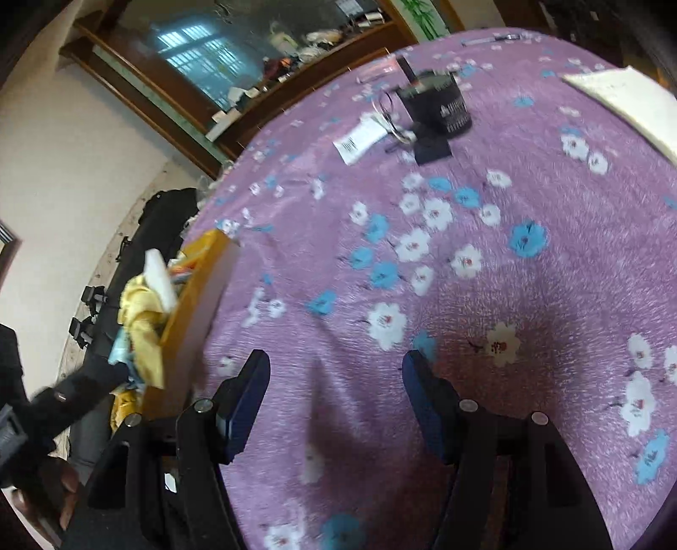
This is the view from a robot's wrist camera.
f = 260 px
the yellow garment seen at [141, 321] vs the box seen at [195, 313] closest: the yellow garment
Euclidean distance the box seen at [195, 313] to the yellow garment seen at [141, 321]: 61 mm
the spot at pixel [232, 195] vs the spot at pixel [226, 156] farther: the spot at pixel [226, 156]
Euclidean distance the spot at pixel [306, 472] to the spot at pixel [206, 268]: 232 mm
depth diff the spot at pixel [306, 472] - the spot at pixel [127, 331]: -84 mm
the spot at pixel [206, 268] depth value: 266 mm
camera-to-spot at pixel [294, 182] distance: 311 mm
